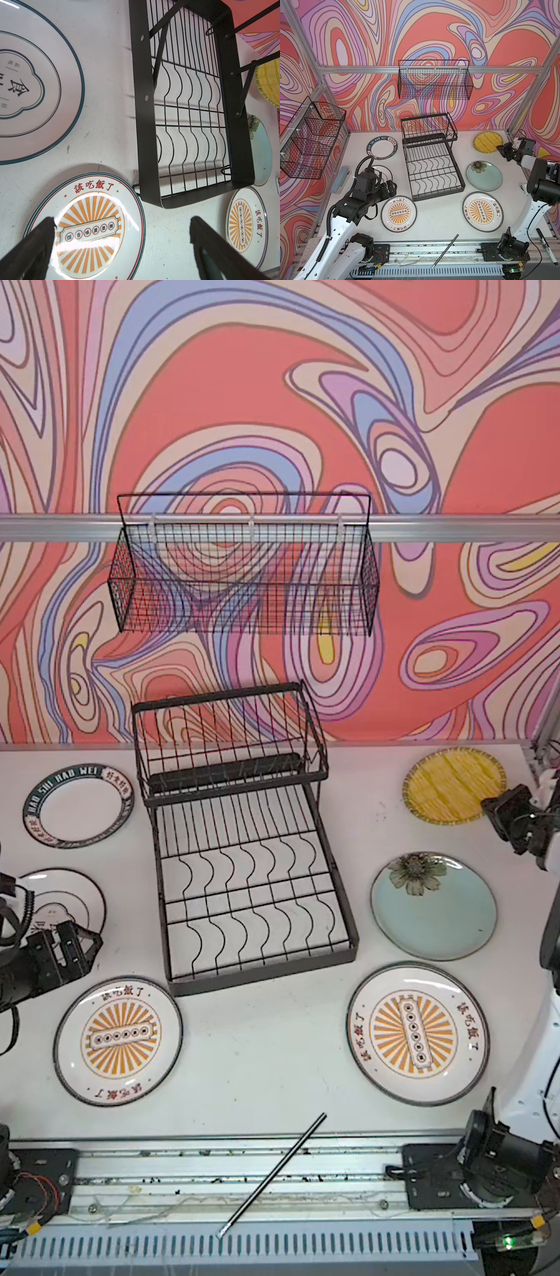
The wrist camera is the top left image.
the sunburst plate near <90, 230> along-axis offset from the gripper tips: 9 centimetres
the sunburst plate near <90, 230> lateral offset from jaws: 5 centimetres to the left
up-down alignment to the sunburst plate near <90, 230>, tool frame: 13 centimetres down
